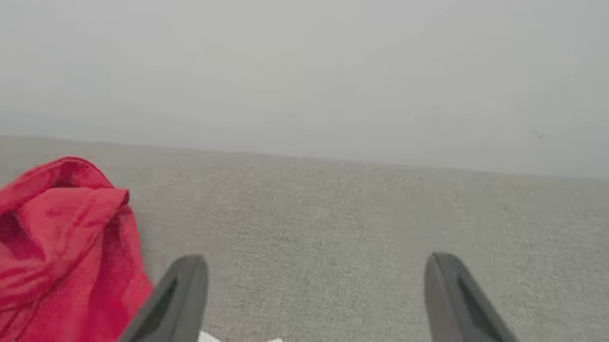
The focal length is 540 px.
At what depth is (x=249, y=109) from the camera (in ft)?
1.923

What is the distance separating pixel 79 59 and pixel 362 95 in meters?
0.303

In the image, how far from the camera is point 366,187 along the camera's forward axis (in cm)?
39.6

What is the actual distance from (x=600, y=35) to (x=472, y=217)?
0.261m

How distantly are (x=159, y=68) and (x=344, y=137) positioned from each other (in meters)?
0.212

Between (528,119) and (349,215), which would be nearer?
(349,215)

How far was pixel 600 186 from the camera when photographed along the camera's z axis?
1.327 ft

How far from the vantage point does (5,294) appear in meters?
0.249

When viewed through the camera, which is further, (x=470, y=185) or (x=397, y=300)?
(x=470, y=185)

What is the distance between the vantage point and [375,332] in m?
0.282

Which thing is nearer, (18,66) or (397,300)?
(397,300)

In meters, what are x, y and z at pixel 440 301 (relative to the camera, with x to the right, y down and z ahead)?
(0.023, 0.022, 0.093)

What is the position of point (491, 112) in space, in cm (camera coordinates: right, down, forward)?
(19.1, -6.0, 55.5)

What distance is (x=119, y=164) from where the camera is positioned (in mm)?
430

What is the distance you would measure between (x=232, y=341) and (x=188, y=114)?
0.367m

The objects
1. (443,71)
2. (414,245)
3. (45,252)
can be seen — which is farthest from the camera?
(443,71)

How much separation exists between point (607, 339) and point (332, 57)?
13.97 inches

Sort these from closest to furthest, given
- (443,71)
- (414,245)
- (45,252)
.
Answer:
(45,252) → (414,245) → (443,71)

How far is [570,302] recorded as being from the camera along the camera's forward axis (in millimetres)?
303

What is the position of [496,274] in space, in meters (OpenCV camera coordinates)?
(0.113, 0.061, 0.319)

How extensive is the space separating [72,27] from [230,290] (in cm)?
38.6

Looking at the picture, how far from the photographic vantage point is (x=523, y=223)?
362 millimetres

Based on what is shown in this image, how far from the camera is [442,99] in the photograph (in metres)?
0.555
